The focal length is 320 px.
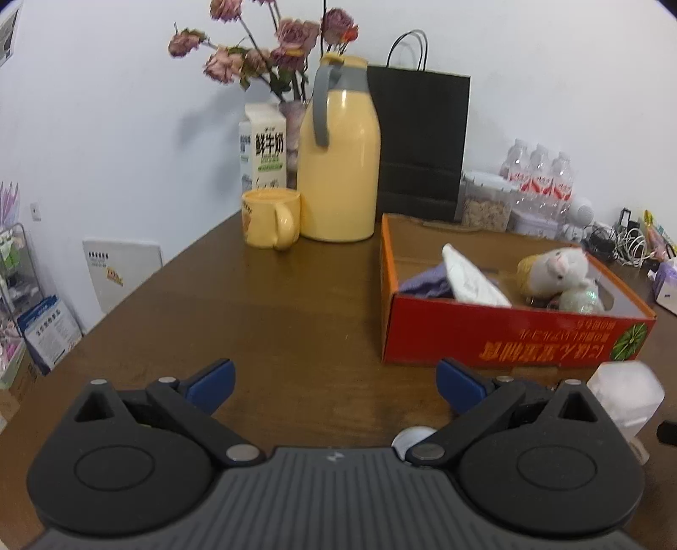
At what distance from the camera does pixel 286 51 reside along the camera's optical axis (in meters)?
0.42

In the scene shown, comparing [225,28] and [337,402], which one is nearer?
[337,402]

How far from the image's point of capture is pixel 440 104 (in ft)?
1.68

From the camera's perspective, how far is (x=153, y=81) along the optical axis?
639mm

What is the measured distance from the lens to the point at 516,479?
45 millimetres

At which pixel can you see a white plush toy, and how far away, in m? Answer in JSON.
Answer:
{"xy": [554, 271], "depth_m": 0.292}

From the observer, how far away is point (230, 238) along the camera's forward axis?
20.37 inches

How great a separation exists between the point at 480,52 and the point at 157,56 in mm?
838

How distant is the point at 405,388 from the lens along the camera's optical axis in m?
0.24

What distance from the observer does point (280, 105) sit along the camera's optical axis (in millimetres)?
552

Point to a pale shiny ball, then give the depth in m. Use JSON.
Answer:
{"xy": [582, 296], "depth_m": 0.282}

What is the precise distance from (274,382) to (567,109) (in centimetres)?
85.0

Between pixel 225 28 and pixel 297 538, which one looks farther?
pixel 225 28

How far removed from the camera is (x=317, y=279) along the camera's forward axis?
0.41 metres

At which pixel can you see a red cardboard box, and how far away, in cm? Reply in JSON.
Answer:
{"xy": [508, 339], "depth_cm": 24.1}

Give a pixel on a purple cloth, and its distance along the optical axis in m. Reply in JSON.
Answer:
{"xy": [427, 284], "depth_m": 0.326}

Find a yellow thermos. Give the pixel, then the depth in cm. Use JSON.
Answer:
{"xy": [339, 165], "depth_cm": 46.2}

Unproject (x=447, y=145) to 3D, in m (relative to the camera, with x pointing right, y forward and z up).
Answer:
(0.214, 0.544, 0.265)

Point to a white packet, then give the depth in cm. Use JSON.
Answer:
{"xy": [470, 279], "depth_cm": 28.3}

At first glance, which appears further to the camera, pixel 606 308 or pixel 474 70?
pixel 474 70

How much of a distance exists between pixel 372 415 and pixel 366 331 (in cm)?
10.5

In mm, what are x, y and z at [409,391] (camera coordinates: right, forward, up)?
(59, 242, -88)

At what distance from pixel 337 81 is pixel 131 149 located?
70.0 cm
